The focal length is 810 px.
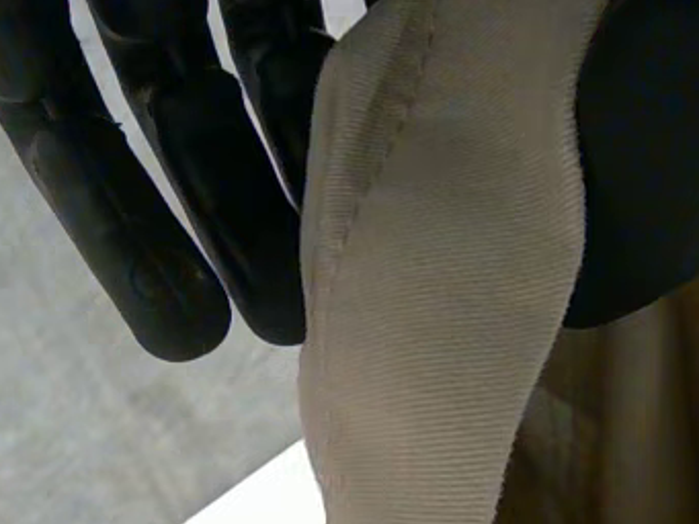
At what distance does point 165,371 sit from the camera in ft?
2.245

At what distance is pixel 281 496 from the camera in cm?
66.0

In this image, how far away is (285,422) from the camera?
746 mm

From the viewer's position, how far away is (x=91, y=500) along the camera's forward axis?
646 millimetres

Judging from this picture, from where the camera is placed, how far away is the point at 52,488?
2.065 feet

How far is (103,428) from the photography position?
654mm

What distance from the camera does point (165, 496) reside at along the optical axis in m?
0.678

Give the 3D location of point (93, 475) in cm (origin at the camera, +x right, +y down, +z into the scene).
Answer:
(-20.8, 17.5, 64.8)

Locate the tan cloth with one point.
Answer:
[425, 365]

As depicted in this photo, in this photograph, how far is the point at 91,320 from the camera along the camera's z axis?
0.654 m

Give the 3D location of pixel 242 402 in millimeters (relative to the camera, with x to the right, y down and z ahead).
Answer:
(-96, 127, 722)
